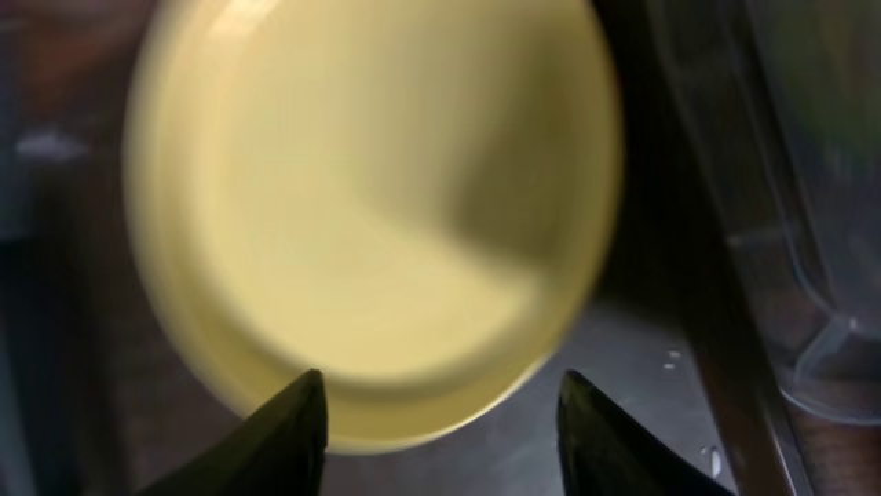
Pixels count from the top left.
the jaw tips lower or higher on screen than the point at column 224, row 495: Higher.
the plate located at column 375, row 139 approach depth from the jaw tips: 97 mm.
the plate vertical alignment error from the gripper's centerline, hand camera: Up: 38 mm.
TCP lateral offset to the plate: Left: 24 mm.
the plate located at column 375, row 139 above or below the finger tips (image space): Above.
